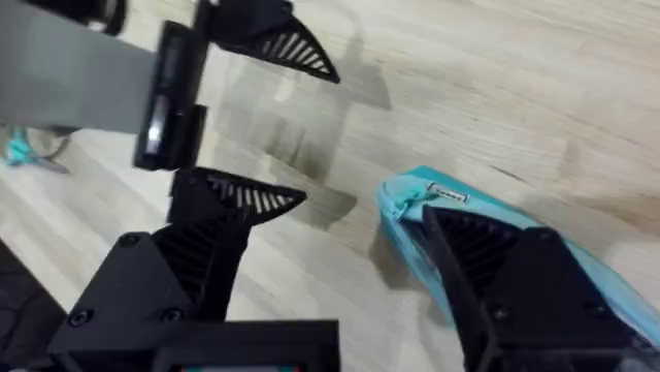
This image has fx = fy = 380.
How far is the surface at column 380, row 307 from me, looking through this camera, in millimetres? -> I'd say 374 mm.
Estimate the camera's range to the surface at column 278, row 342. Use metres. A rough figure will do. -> 0.10 m, roughly.
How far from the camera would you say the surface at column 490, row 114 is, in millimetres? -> It's roughly 351 mm from the lens.
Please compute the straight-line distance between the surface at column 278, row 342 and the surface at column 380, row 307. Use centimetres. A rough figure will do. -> Just about 30 cm.
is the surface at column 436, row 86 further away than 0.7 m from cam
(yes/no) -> no
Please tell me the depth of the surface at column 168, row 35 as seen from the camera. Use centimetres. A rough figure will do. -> Its depth is about 25 cm.
